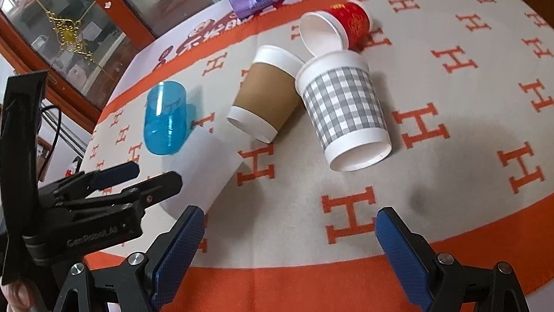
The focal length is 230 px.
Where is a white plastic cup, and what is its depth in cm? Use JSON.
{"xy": [351, 131], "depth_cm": 16.2}
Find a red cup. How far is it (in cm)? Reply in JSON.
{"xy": [336, 28], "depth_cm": 22.6}
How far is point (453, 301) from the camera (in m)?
0.048
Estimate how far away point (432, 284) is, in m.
0.061
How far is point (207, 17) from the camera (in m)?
0.579
